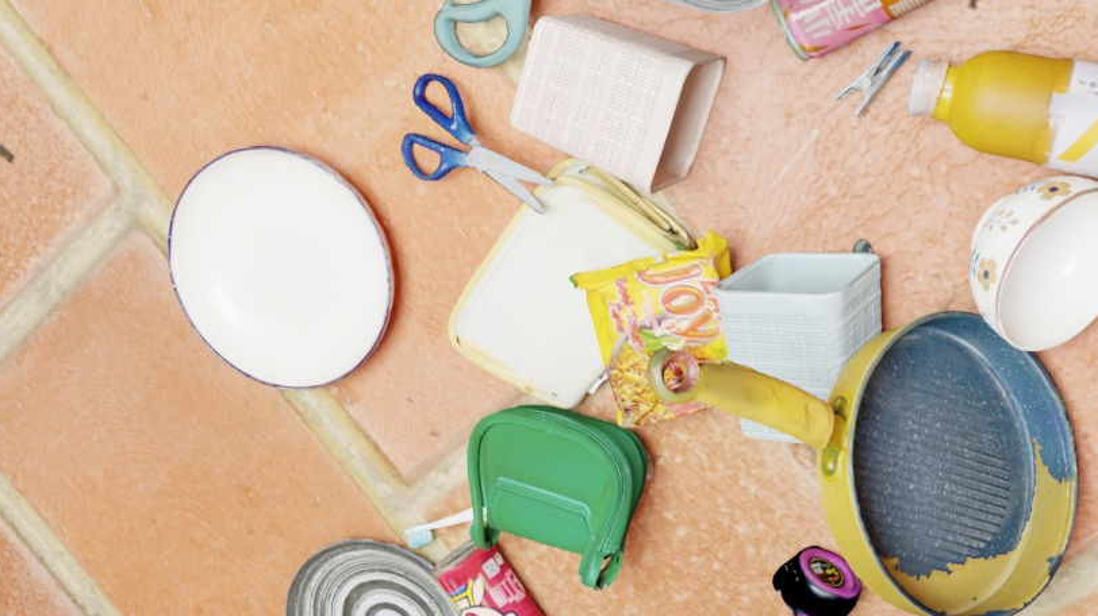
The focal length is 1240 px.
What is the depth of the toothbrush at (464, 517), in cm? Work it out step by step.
Edge pixels: (405, 541), (654, 464)
True span parallel to the image plane ≈ 20.4 cm
Apparent span = sqrt((654 - 405)^2 + (541 - 464)^2) = 261 px
Distance from the camera = focal length * true span / apparent span = 1240 * 20.4 / 261 = 96.9 cm
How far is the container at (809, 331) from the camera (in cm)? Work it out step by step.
Edge pixels: (720, 322), (882, 322)
True span parallel to the image plane ≈ 10.9 cm
Apparent span = 882 - 720 = 162 px
Distance from the camera = focal length * true span / apparent span = 1240 * 10.9 / 162 = 83.4 cm
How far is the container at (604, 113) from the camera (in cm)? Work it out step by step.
Edge pixels: (521, 71), (705, 128)
True span parallel to the image plane ≈ 12.9 cm
Apparent span = sqrt((705 - 521)^2 + (128 - 71)^2) = 193 px
Distance from the camera = focal length * true span / apparent span = 1240 * 12.9 / 193 = 82.9 cm
